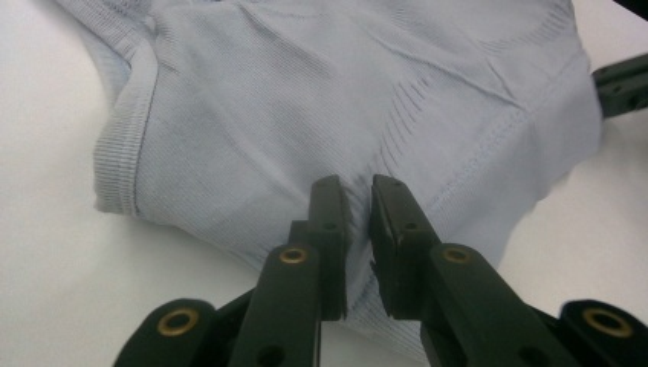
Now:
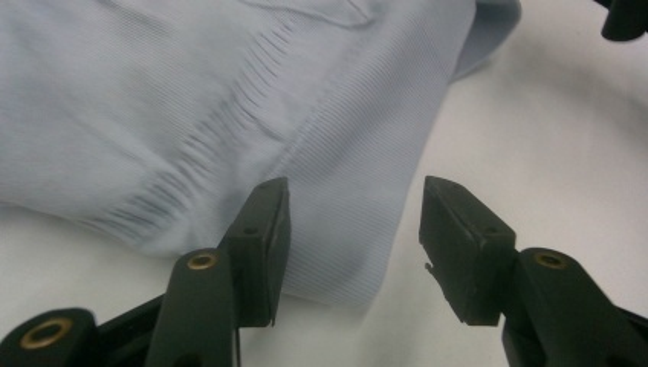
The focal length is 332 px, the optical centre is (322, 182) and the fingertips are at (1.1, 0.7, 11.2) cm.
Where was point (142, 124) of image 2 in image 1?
[292, 162]
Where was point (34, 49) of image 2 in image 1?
[203, 75]
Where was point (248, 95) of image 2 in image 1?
[389, 149]
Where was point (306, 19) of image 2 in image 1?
[444, 76]
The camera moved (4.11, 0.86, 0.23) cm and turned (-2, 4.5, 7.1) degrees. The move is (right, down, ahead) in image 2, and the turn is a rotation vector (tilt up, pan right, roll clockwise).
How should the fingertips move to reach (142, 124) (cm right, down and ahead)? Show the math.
In image 1: (292, 162)
Lens distortion: small
With the camera's turn undone = (292, 162) rotated by (2, -4.5, -7.1) degrees = (262, 156)
Disparity in x = 262 - 142 = 120 px
Pixels from centre = 262 - 322 = -60 px
Depth = (focal length * move right - pixels from centre * move ahead) / disparity = (332 * 4.11 - (-60) * 0.23) / 120 = (1364.52 - (-13.8)) / 120 = 1378.32 / 120 = 11.5 cm
Right of the camera = (x - centre x) * depth / focal length = (142 - 322) * 11.5 / 332 = -6.2 cm
Down from the camera = (y - centre y) * depth / focal length = (124 - 182) * 11.5 / 332 = -2.0 cm
Offset = (right, down, depth) - fingertips = (-6.2, -2.0, 11.5) - (1.1, 0.7, 11.2) = (-7.3, -2.7, 0.3) cm
Would closing now pinch that exact spot? no
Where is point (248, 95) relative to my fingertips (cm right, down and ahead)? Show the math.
In image 1: (389, 149)
Lens distortion: small
With the camera's turn undone = (389, 149) rotated by (2, -4.5, -7.1) degrees = (357, 131)
Disparity in x = 357 - 248 = 109 px
Pixels from centre = 357 - 322 = 35 px
Depth = (focal length * move right - pixels from centre * move ahead) / disparity = (332 * 4.11 - 35 * 0.23) / 109 = (1364.52 - 8.05) / 109 = 1356.47 / 109 = 12.4 cm
Right of the camera = (x - centre x) * depth / focal length = (248 - 322) * 12.4 / 332 = -2.8 cm
Down from the camera = (y - centre y) * depth / focal length = (95 - 182) * 12.4 / 332 = -3.2 cm
Offset = (right, down, depth) - fingertips = (-2.8, -3.2, 12.4) - (1.1, 0.7, 11.2) = (-3.9, -3.9, 1.2) cm
Would closing now pinch that exact spot? no
